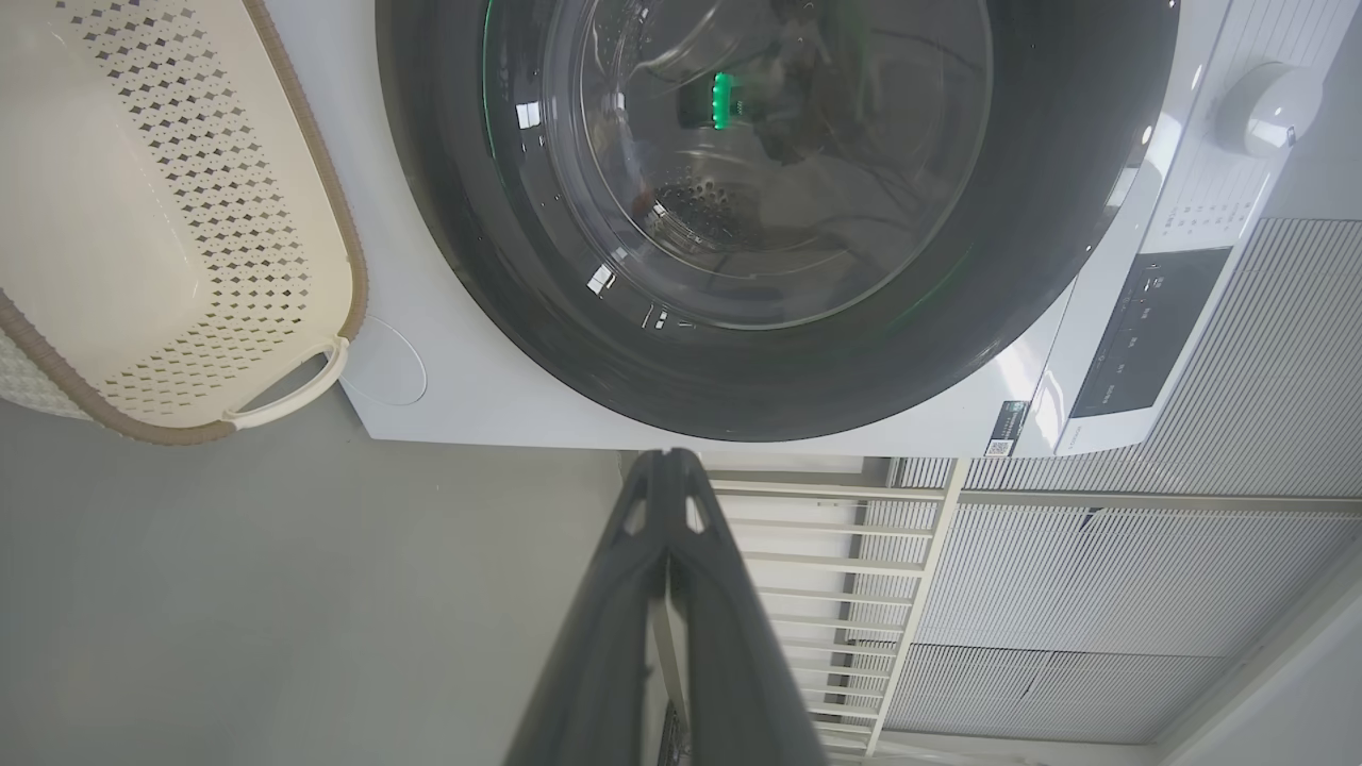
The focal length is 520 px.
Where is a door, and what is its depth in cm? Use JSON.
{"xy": [480, 287], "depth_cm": 38.0}
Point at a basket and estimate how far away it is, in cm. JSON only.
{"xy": [225, 233], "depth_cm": 39.0}
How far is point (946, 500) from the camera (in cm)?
136.2
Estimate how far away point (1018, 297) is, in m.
0.343
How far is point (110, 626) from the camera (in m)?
0.333
